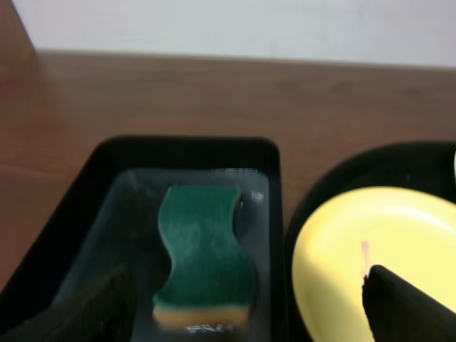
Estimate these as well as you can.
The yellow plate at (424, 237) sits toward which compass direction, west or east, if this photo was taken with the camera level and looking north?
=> East
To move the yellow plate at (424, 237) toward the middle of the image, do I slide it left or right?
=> Left
